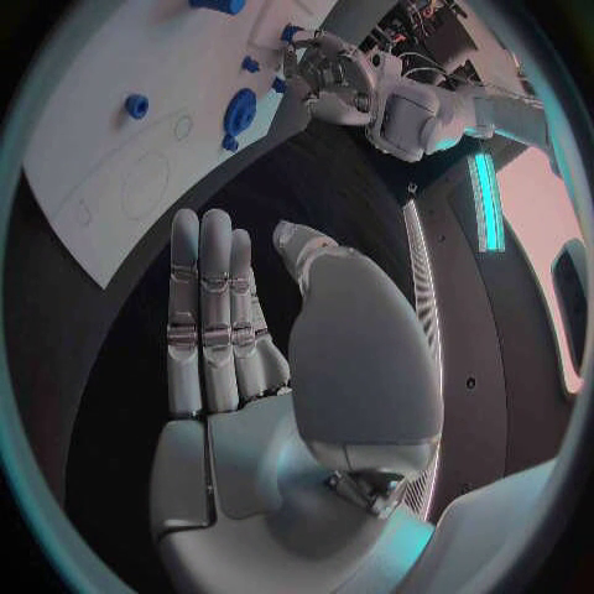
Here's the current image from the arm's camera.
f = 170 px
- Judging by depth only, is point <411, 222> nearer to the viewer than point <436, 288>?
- no
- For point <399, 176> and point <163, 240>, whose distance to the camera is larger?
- point <399, 176>
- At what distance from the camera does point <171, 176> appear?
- approx. 0.15 m
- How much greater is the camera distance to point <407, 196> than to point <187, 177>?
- approx. 1.97 m
